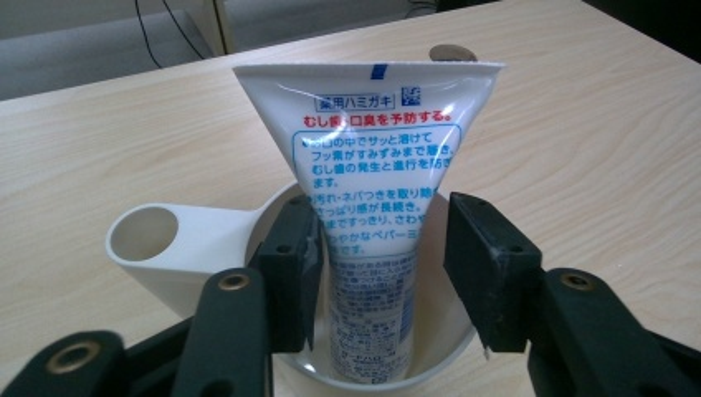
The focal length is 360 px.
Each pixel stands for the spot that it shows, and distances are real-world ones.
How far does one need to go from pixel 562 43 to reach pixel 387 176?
0.40 meters

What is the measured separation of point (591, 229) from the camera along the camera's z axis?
9.48 inches

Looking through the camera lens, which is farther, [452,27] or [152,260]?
[452,27]

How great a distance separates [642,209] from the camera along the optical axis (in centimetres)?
25.4

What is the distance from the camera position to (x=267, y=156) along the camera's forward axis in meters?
0.26

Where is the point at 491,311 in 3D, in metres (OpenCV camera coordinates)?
(0.030, 0.024, 0.075)

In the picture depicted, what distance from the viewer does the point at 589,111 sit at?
31.7 cm

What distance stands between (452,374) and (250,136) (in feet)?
0.69

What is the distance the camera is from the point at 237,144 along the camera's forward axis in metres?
0.27

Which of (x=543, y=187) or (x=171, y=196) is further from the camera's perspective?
(x=543, y=187)

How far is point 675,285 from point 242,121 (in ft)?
1.03

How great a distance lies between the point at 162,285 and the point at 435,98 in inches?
3.92

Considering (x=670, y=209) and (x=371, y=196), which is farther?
(x=670, y=209)

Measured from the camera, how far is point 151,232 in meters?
0.12

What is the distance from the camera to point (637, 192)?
0.26 m

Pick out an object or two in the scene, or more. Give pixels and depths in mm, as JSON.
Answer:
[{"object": "white cup", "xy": [177, 248], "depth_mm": 107}, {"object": "tube", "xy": [372, 191], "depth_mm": 93}]

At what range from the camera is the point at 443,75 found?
0.09m

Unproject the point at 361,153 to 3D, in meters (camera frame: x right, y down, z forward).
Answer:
(0.003, -0.012, 0.092)
